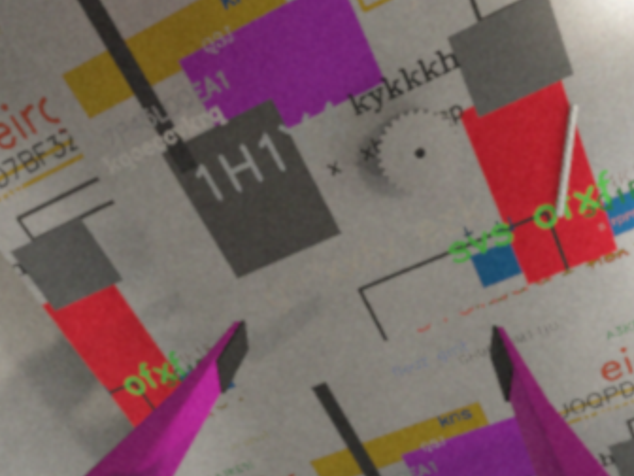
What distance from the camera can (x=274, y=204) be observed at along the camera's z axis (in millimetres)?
272

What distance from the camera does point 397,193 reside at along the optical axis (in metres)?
0.25

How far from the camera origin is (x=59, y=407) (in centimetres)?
54.3

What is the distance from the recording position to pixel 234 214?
28.1cm

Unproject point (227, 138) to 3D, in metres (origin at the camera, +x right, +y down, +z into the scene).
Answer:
(-0.057, -0.069, 0.261)

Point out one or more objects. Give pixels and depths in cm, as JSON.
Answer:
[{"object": "gear", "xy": [412, 136], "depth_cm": 21.7}]

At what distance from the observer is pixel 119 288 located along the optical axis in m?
0.32

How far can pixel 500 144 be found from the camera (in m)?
0.23

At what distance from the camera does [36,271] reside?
32.7 cm

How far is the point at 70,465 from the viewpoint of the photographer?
532 mm
